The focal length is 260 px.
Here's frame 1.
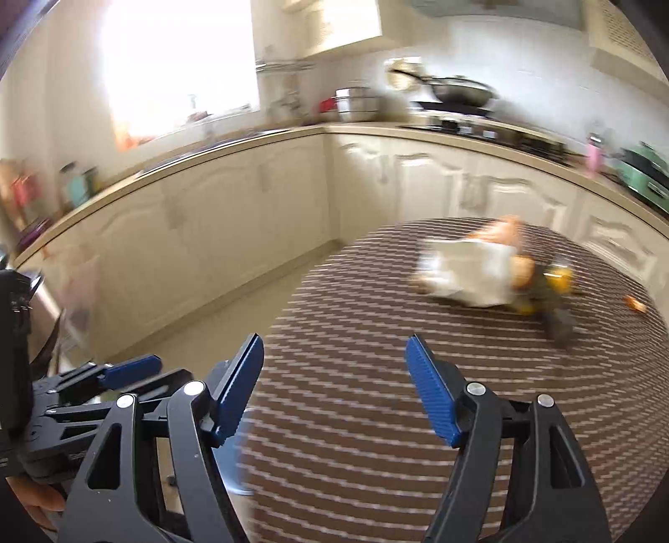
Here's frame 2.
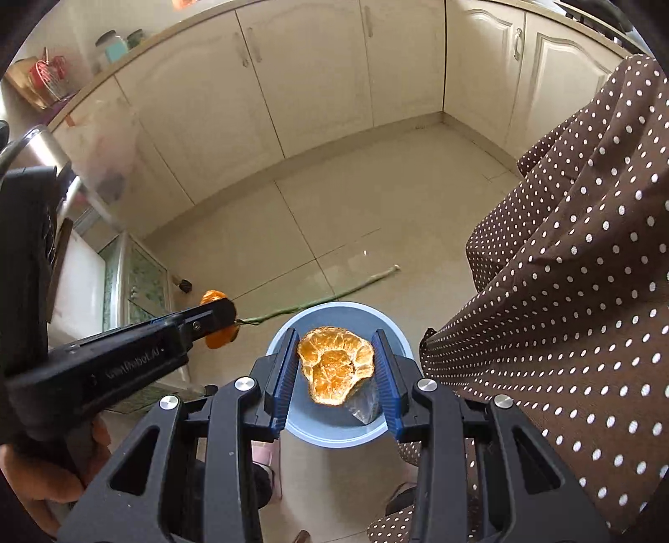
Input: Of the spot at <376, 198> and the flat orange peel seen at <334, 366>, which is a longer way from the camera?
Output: spot at <376, 198>
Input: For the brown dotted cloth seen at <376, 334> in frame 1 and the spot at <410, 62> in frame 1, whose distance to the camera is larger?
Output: spot at <410, 62> in frame 1
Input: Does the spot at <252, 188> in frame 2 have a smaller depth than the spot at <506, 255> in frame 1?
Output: No.
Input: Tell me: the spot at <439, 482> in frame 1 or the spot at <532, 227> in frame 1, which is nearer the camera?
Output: spot at <439, 482> in frame 1
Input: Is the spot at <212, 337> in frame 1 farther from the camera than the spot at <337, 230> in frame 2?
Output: Yes.
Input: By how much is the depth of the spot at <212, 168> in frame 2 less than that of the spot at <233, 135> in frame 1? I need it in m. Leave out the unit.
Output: 0.571
